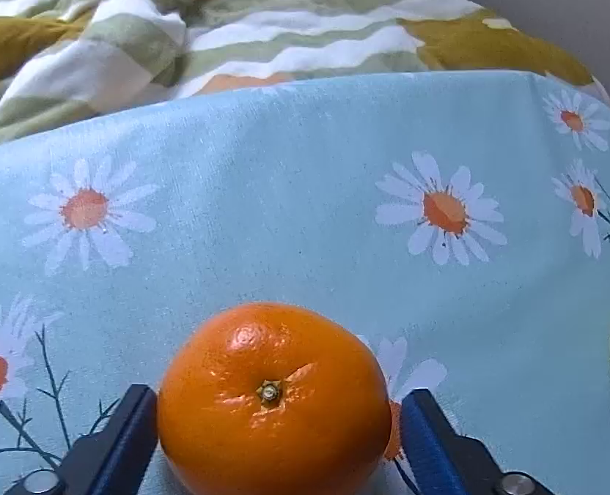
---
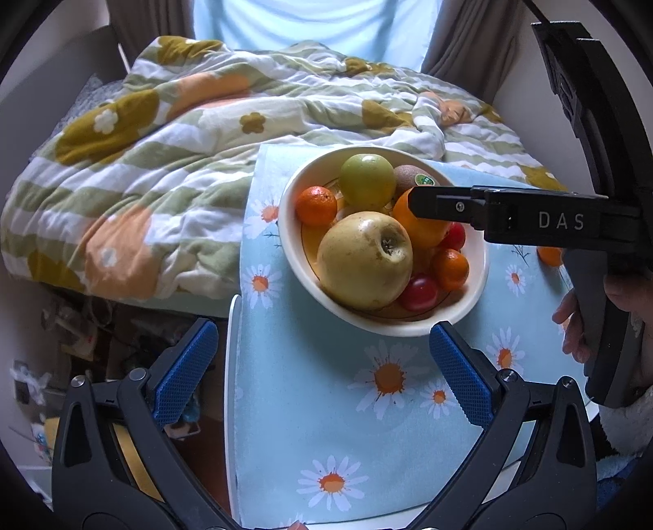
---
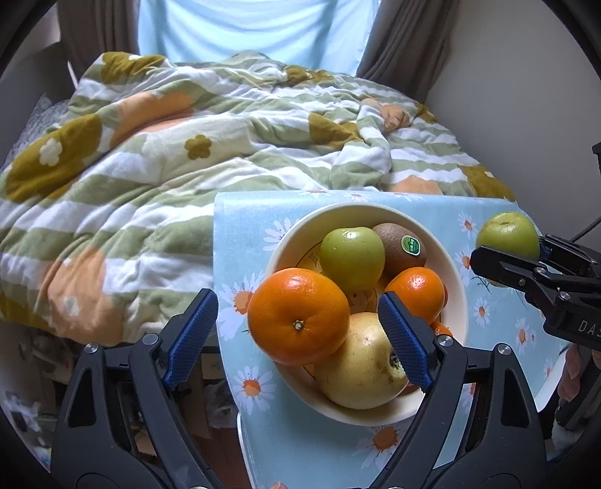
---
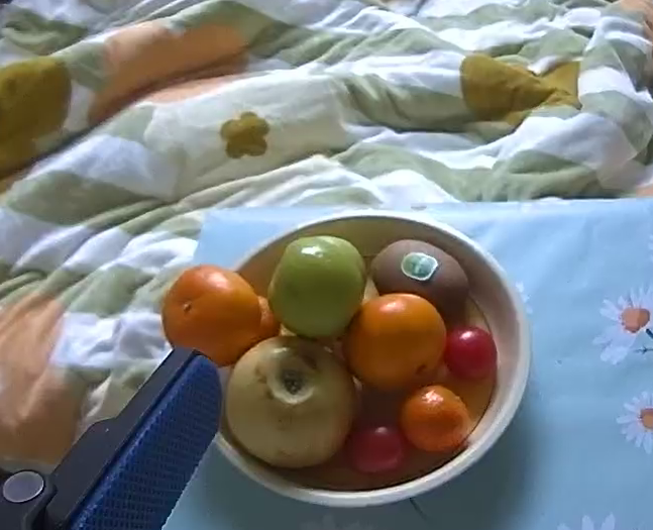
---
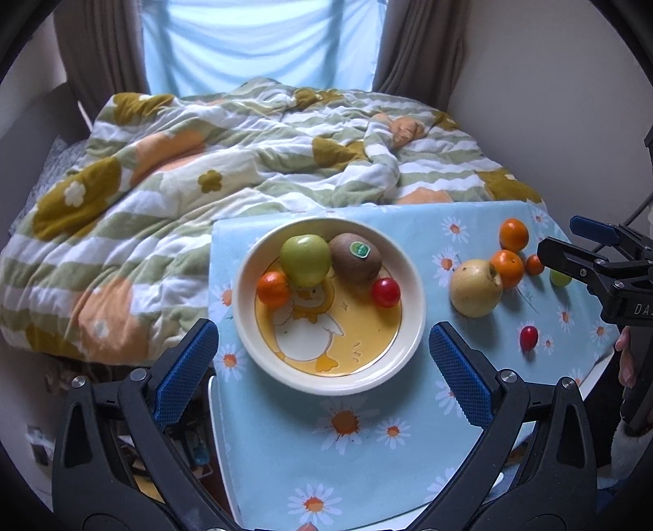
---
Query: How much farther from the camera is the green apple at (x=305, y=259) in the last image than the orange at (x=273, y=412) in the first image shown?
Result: 15.8 cm
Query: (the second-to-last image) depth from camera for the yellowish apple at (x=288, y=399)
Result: 30.7 cm
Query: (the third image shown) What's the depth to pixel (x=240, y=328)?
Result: 17.1 cm
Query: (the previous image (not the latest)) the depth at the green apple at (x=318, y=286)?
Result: 32.7 cm
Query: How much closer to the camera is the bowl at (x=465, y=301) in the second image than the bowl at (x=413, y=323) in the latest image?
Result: 6.3 cm
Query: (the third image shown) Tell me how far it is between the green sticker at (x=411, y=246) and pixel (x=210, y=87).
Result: 70.0 cm
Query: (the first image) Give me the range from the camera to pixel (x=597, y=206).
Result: 21.7 cm
